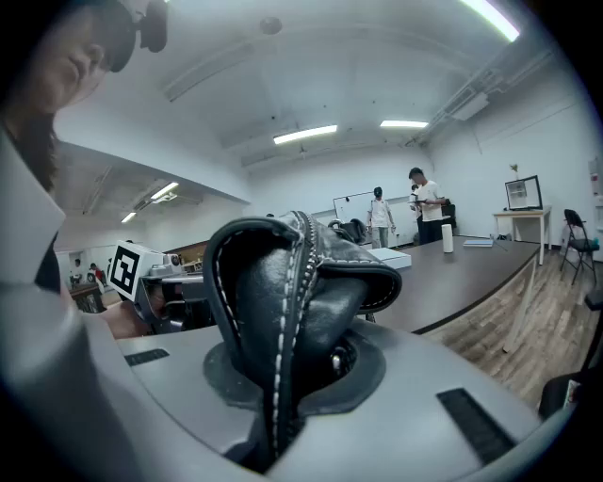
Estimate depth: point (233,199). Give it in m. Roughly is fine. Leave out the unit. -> 3.1
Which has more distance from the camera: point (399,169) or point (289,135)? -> point (399,169)
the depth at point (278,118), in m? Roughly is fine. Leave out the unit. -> 2.4
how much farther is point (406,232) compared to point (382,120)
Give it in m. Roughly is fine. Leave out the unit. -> 1.6
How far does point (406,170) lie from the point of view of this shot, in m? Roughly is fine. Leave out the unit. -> 3.5
